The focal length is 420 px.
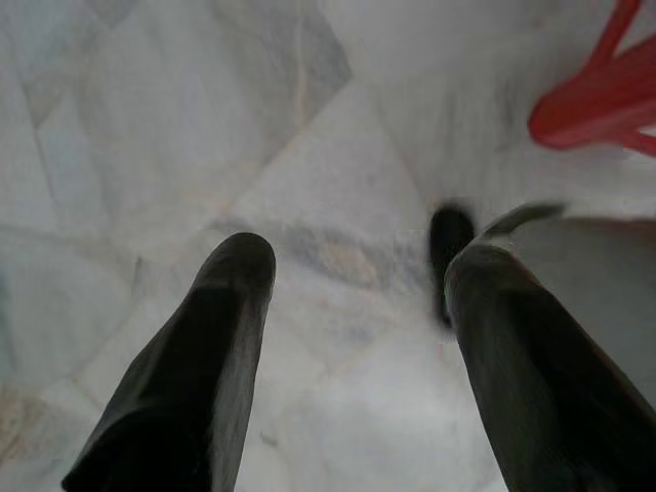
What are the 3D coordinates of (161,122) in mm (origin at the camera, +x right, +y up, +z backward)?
(-280, 199, -680)

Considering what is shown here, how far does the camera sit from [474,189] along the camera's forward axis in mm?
611

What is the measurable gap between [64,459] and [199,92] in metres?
0.816

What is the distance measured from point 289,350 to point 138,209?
0.355 metres

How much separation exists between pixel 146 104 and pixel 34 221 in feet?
1.104

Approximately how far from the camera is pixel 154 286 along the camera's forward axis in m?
0.742

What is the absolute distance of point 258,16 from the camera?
62.8 cm

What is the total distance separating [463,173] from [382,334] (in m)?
0.280

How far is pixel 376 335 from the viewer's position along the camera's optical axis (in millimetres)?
672

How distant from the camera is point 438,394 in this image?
67.2cm

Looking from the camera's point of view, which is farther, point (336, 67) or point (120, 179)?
point (120, 179)

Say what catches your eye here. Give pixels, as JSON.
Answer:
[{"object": "stool", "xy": [600, 96]}]

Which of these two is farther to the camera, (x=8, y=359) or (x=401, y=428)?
(x=8, y=359)

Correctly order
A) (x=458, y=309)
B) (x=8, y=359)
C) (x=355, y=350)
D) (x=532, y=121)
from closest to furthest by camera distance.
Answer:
(x=458, y=309), (x=532, y=121), (x=355, y=350), (x=8, y=359)

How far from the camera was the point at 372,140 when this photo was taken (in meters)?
0.625

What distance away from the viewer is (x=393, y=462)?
2.335ft

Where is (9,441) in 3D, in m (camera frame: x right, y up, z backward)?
(-0.692, -0.426, -0.888)

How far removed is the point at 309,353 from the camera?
2.293 feet
